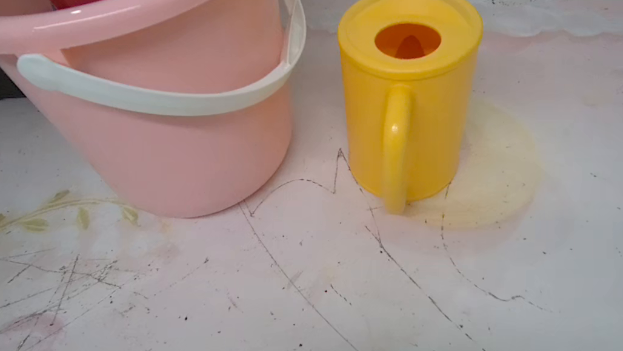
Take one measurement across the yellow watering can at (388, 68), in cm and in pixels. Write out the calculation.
Actual span: about 8.6 cm
Endpoints: (341, 59), (471, 84)
Span in the image = sqrt((471 - 341)^2 + (84 - 59)^2) = 132 px
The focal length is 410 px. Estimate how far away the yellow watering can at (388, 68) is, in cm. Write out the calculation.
Depth = focal length * actual span / span in the image = 410 * 8.6 / 132 = 26.7 cm
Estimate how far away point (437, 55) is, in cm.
24.7
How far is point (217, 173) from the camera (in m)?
0.30
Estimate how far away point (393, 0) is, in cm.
27.7
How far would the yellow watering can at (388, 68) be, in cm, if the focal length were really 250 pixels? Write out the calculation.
Depth = focal length * actual span / span in the image = 250 * 8.6 / 132 = 16.3 cm
